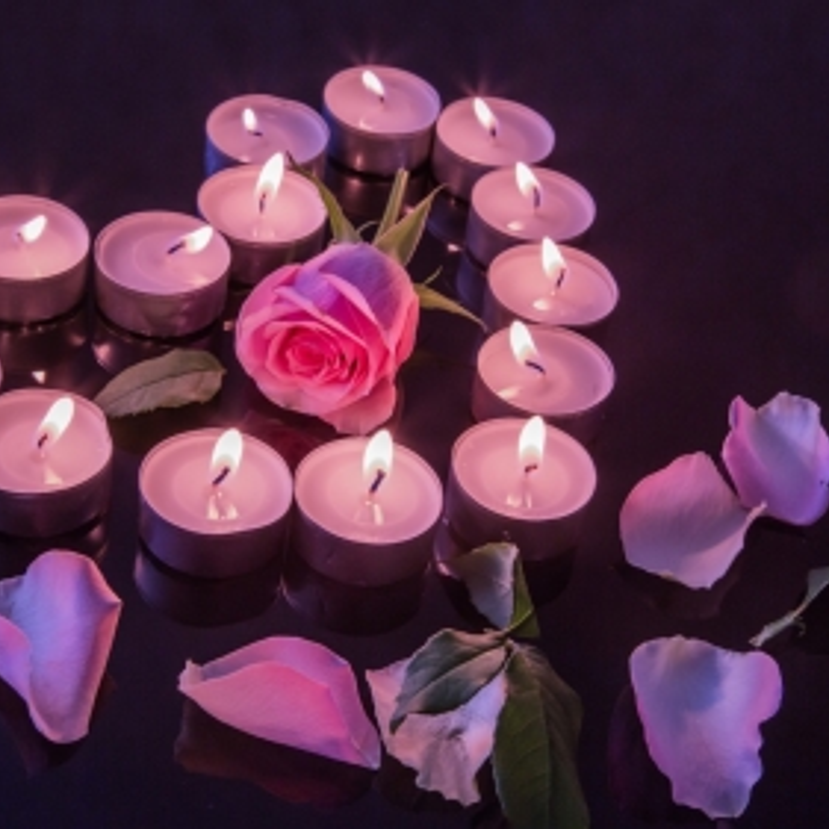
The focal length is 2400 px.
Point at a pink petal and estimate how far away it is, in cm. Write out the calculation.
Location: (287, 697)
Edge pixels: (187, 665), (376, 730)
Apparent size = sqrt((376 - 187)^2 + (730 - 665)^2) = 200 px
Physical size: about 4.7 cm
Distance = focal length * physical size / apparent size = 2400 * 4.7 / 200 = 56.4 cm
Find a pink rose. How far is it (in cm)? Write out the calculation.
Location: (331, 334)
Edge pixels: (278, 405), (390, 258)
Apparent size = sqrt((390 - 278)^2 + (405 - 258)^2) = 185 px
Physical size: about 4.8 cm
Distance = focal length * physical size / apparent size = 2400 * 4.8 / 185 = 62.3 cm
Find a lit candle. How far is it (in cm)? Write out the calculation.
Location: (213, 503)
Edge pixels: (143, 497), (287, 508)
Apparent size = sqrt((287 - 143)^2 + (508 - 497)^2) = 144 px
Physical size: about 3.7 cm
Distance = focal length * physical size / apparent size = 2400 * 3.7 / 144 = 61.7 cm
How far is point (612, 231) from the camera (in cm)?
76.6
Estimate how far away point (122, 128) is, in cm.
76.9
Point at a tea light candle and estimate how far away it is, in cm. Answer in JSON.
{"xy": [36, 464], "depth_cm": 61.2}
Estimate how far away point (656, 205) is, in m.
0.783
